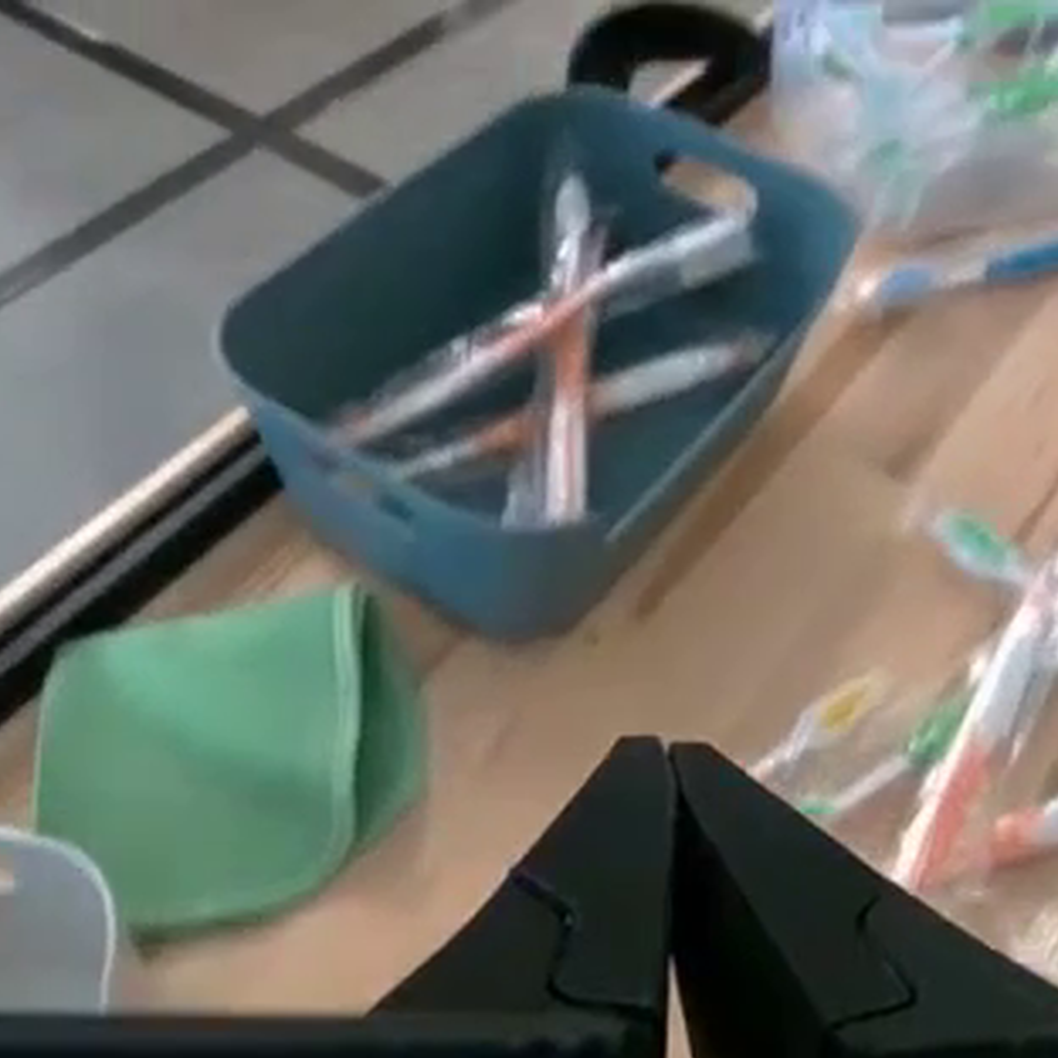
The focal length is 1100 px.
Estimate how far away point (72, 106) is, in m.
2.103
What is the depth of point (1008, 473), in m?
0.419
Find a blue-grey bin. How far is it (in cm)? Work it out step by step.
Location: (425, 266)
Endpoints: (333, 545), (704, 126)
Apparent span = √((704 - 333)² + (545 - 126)²) = 560 px
Actual span ≈ 20.9 cm
Depth = focal length · actual span / apparent span = 1100 · 20.9 / 560 = 41.1 cm
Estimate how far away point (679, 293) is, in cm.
44.9
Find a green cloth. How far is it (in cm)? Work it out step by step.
Location: (235, 727)
Endpoints: (37, 803), (423, 728)
Apparent span = √((423 - 37)² + (803 - 728)²) = 393 px
Actual span ≈ 11.3 cm
Depth = focal length · actual span / apparent span = 1100 · 11.3 / 393 = 31.6 cm
